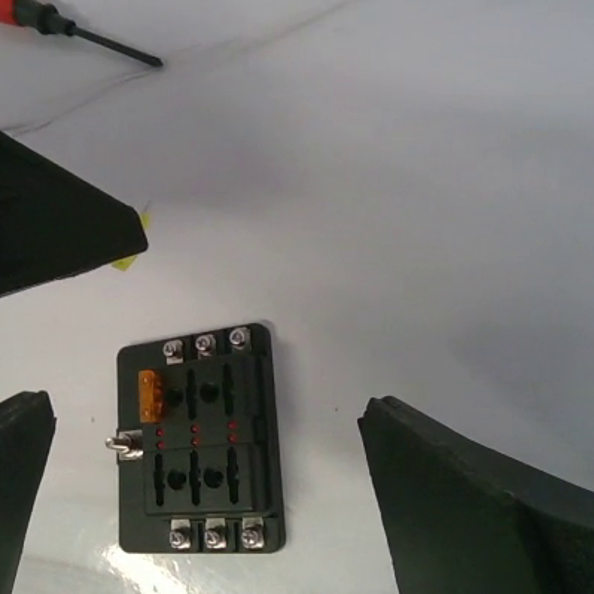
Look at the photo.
range to the red-handled screwdriver from gripper tips:
11.5 in
the yellow fuse z distance from camera:
8.7 in
required lateral move for the yellow fuse:
Left
